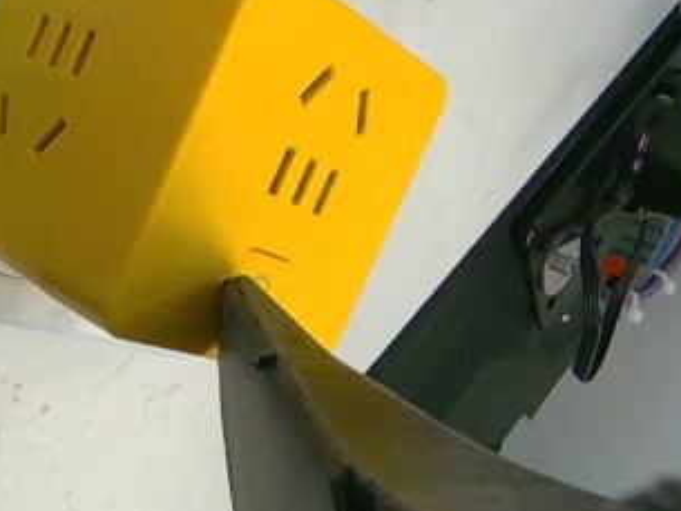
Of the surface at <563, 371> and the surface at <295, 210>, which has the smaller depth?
the surface at <295, 210>

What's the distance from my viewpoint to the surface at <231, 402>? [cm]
12.7 cm

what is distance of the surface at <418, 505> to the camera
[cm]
6.7 cm

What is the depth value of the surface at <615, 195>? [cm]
46.6 cm

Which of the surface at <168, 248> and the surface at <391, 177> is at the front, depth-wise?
the surface at <168, 248>

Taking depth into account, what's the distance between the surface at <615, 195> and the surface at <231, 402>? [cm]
36.7 cm

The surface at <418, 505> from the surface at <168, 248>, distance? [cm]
7.7 cm

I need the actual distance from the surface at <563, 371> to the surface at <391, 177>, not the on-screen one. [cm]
36.7 cm

